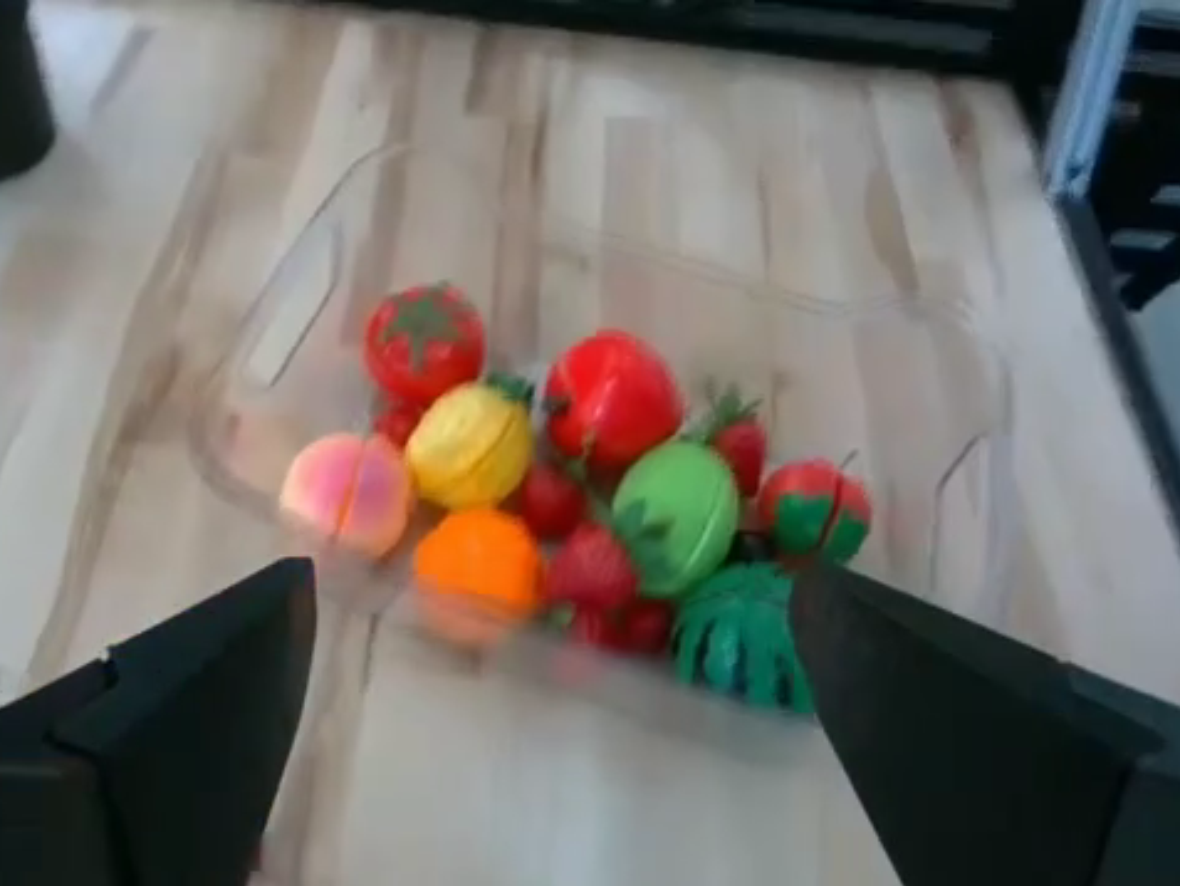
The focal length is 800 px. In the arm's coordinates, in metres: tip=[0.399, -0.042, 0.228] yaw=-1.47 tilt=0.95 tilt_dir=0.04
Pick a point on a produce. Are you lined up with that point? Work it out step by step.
Produce: pixel (424, 322)
Going straight down, the gripper lands at: (464, 848)
Offset right in the picture ≈ -0.025 m
Offset up in the picture ≈ 0.194 m
Picture right, in the arm's axes = (cos(yaw), sin(yaw)) = (cos(-1.47), sin(-1.47)) = (0.101, -0.995)
Picture up, in the arm's axes = (-sin(yaw), cos(yaw)) = (0.995, 0.101)
Move = offset right · picture right + offset up · picture up = -0.025 · (0.101, -0.995) + 0.194 · (0.995, 0.101) = (0.191, 0.044) m
Target = tip + move = (0.399, -0.042) + (0.191, 0.044) = (0.590, 0.002) m
Length of the move = √(0.191² + 0.044²) = 0.196 m
Lined up (within 0.02 m)? 0.196 ≥ 0.02, so no
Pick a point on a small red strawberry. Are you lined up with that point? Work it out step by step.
Small red strawberry: pixel (733, 434)
Going straight down, the gripper lands at: (464, 848)
Offset right in the picture ≈ 0.111 m
Offset up in the picture ≈ 0.158 m
Picture right, in the arm's axes = (cos(yaw), sin(yaw)) = (cos(-1.47), sin(-1.47)) = (0.101, -0.995)
Picture up, in the arm's axes = (-sin(yaw), cos(yaw)) = (0.995, 0.101)
Move = offset right · picture right + offset up · picture up = 0.111 · (0.101, -0.995) + 0.158 · (0.995, 0.101) = (0.168, -0.094) m
Target = tip + move = (0.399, -0.042) + (0.168, -0.094) = (0.567, -0.136) m
Length of the move = √(0.168² + (-0.094)²) = 0.193 m
Lined up (within 0.02 m)? 0.193 ≥ 0.02, so no
